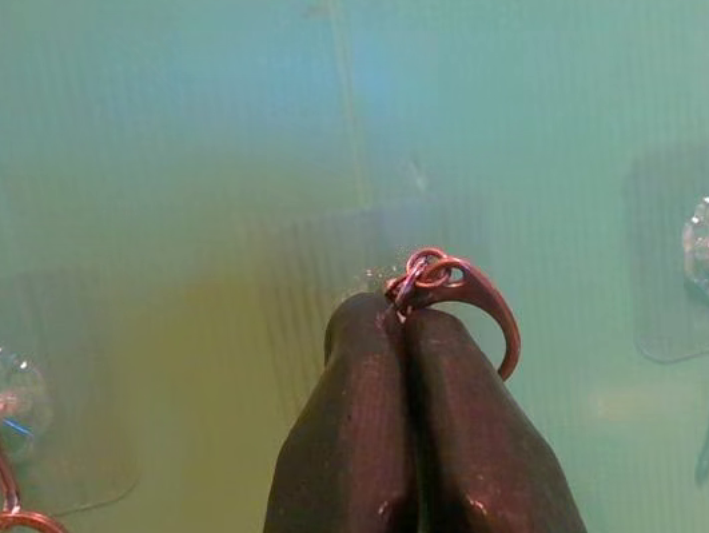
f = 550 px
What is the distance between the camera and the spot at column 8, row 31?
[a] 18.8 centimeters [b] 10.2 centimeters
b
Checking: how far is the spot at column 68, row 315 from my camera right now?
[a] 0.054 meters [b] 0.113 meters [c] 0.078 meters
b
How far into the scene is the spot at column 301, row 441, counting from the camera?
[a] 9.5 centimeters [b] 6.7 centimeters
b
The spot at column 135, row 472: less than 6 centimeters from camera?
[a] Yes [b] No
b
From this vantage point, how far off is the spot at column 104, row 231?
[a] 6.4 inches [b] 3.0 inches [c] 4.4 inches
c
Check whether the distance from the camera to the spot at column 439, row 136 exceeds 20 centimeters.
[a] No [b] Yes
a
